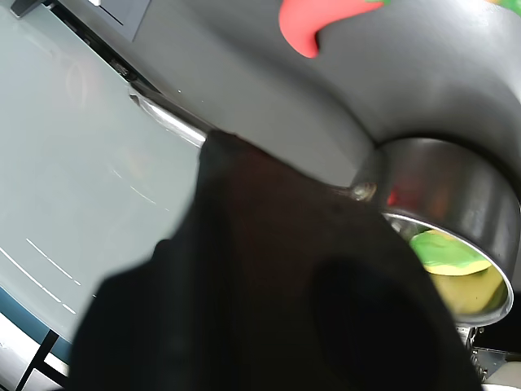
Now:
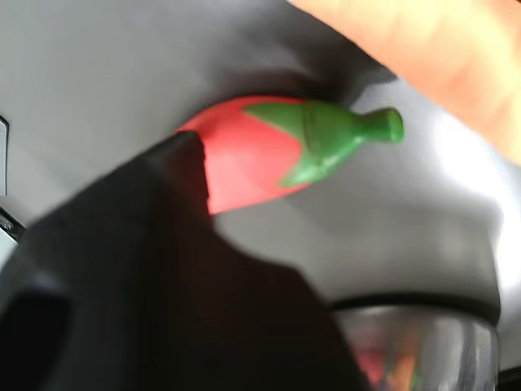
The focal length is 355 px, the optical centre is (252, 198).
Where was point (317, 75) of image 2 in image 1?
out of view
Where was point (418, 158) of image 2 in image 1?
[447, 13]
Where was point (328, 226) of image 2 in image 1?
[395, 56]
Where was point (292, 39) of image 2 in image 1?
out of view
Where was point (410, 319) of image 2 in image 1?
[449, 149]
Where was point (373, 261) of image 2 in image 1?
[425, 94]
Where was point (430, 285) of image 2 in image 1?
[465, 129]
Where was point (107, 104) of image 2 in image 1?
out of view
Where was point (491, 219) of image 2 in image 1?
[501, 72]
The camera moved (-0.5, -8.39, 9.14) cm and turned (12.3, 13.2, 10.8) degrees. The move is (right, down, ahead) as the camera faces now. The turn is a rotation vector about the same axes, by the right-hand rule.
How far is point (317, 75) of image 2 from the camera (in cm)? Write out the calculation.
In image 1: out of view, so can't triangulate
Depth by eye: about 12.2 cm
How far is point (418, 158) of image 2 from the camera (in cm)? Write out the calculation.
In image 1: (447, 13)
Lens distortion: too large to triangulate
Depth by eye: about 13.2 cm
